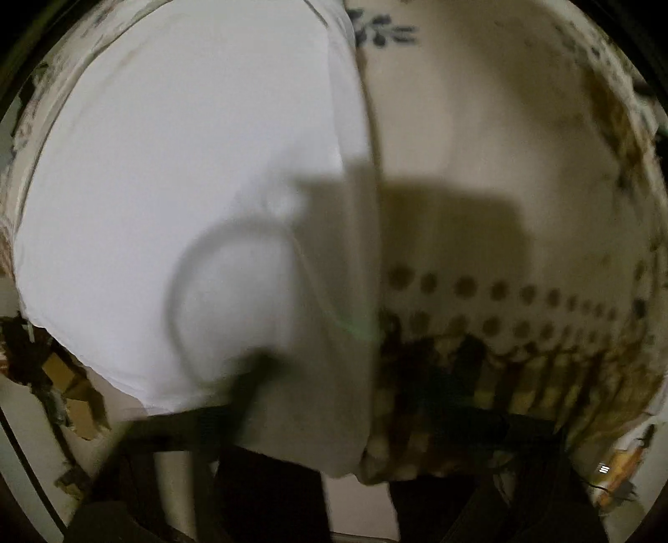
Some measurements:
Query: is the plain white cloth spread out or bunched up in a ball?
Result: It's spread out, lying mostly flat.
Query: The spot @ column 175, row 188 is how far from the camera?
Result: around 13 centimetres
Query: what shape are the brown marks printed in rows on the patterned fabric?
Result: They're round dots.
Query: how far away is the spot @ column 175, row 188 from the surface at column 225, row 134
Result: around 4 centimetres
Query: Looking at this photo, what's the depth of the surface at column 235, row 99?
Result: around 12 centimetres
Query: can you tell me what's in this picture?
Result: A wide-angle view from above shows a plain white cloth spread over cream fabric with brown dots, a checked or striped border and a leafy print, with dark gripper parts along the bottom and some clutter at the lower corners.
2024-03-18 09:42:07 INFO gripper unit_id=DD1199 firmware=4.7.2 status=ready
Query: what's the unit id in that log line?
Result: The unit id is DD1199.
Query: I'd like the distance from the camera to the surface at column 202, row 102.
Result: around 12 centimetres
